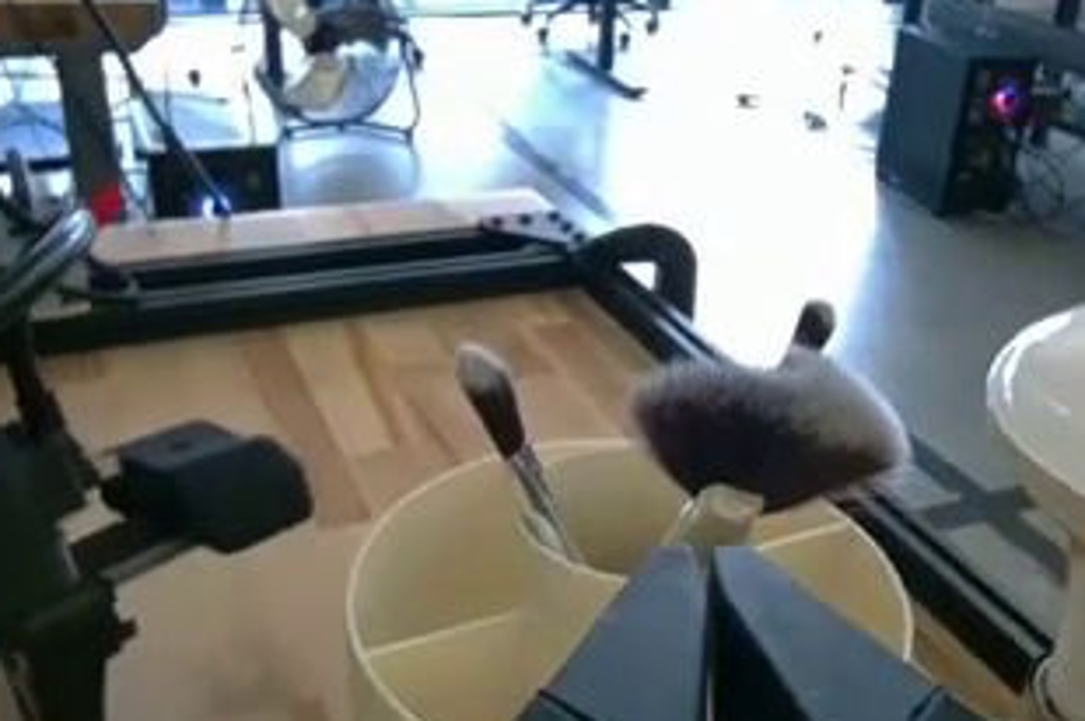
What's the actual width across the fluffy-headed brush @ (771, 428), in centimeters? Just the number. 3.2
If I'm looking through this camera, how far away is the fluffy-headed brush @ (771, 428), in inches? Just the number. 10.2
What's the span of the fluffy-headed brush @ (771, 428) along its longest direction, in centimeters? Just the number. 5.7
